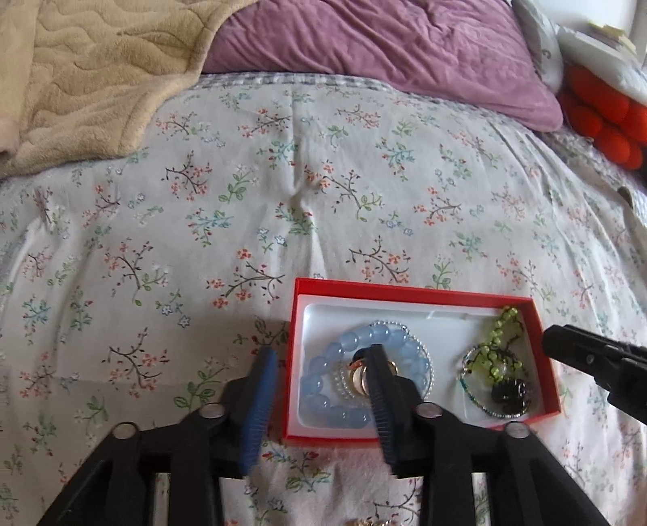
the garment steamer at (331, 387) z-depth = can't see any garment steamer
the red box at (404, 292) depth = 19 cm
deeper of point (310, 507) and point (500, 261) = point (500, 261)
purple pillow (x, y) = (384, 40)
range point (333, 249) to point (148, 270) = 17 cm
